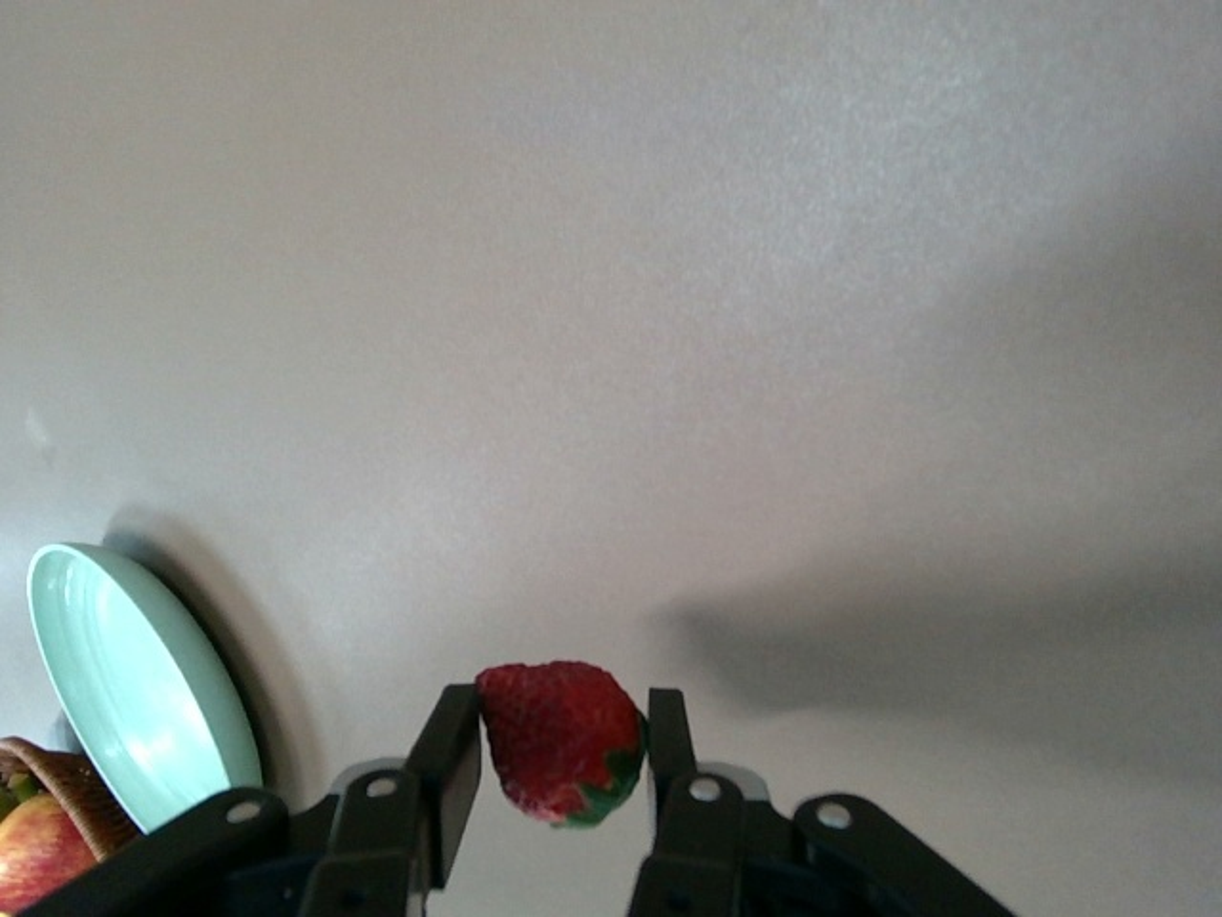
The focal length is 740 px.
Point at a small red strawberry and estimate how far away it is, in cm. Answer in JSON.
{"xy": [566, 730], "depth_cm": 14.9}
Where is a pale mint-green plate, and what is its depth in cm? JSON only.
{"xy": [142, 682], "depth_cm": 42.3}
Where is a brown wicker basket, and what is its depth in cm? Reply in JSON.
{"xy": [69, 778], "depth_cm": 50.4}
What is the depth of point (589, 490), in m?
0.203
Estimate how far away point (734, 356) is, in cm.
16.7
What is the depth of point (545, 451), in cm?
20.7
